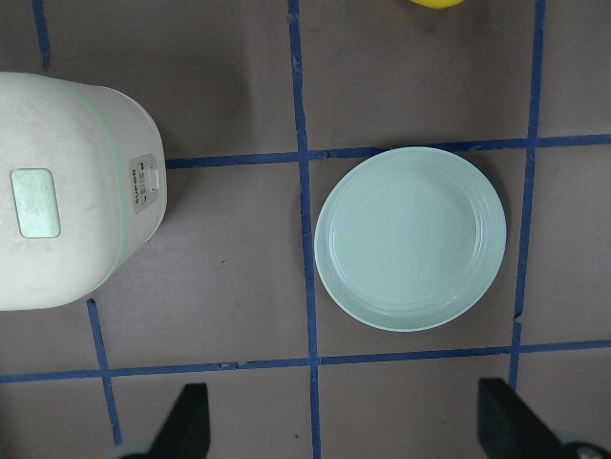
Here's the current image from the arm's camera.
| the small label located at (x=143, y=167) left/right from fingers | 0.147 metres left |
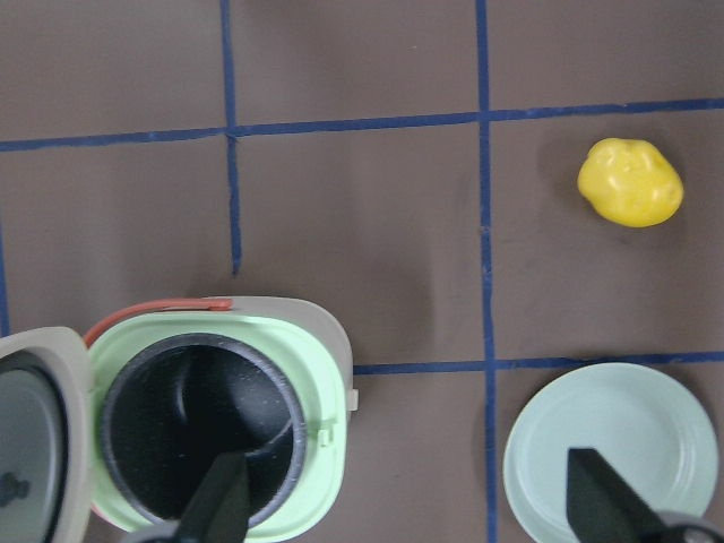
| the lid located at (x=46, y=381) left/right from fingers | 0.218 metres left |
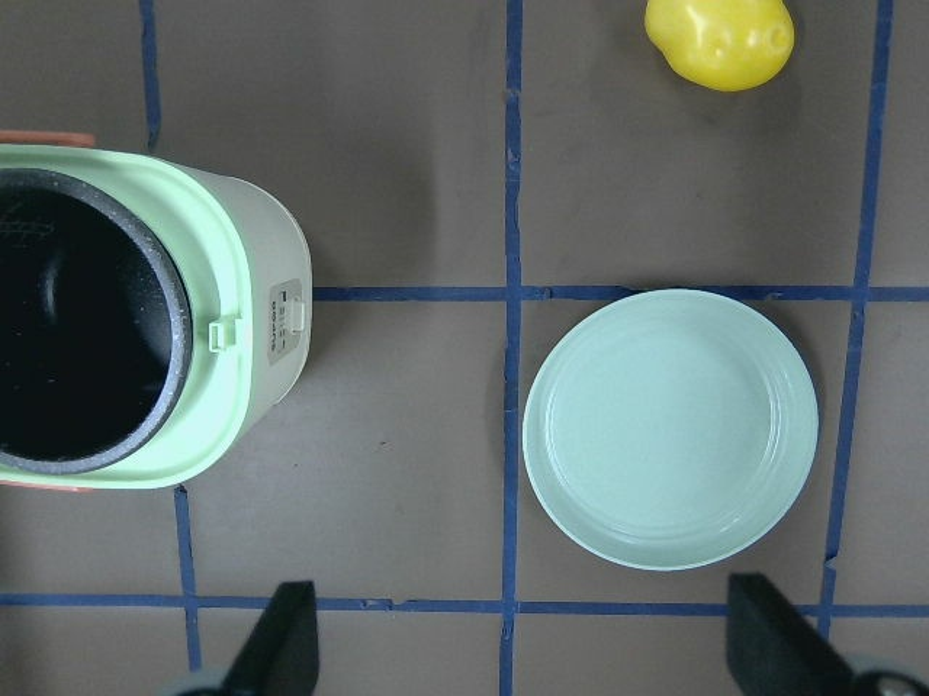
| the small label left/right from fingers | 0.115 metres left |
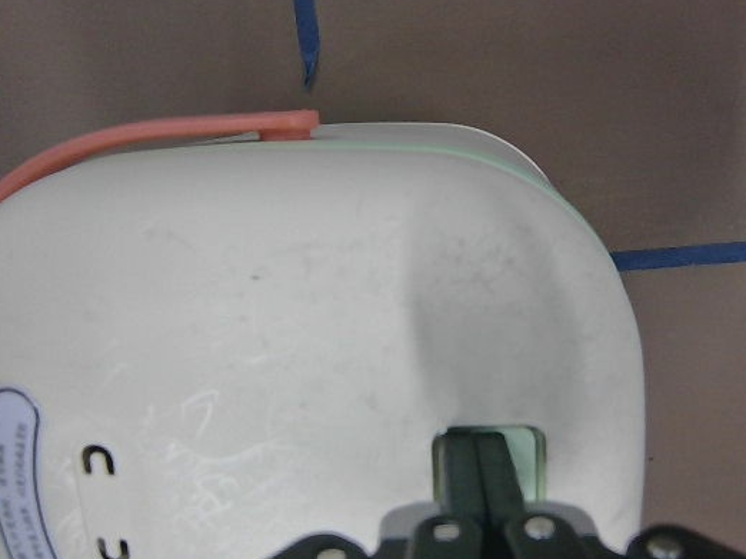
| the small label left/right from fingers | 0.112 metres left |
